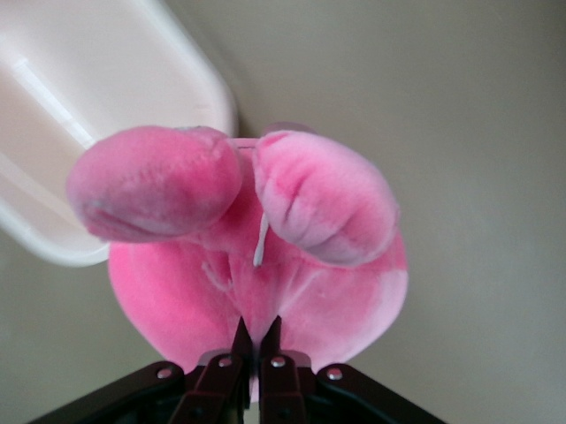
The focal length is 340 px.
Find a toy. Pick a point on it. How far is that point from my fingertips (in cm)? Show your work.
Where the fingertips would meet: at (262, 337), depth ~ 16.4 cm
Toy: at (226, 229), depth ~ 14.2 cm
Forward = object depth - fingertip depth = 14.2 - 16.4 = -2.2 cm
Right of the fingertips ~ -1.3 cm
Down from the fingertips ~ -5.3 cm
Distance = sqrt(forward**2 + right**2 + down**2) = sqrt((-2.2)**2 + (-1.3)**2 + (-5.3)**2) = 5.9 cm
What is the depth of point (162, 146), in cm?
12.3
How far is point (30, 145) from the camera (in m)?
0.397
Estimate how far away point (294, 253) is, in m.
0.143
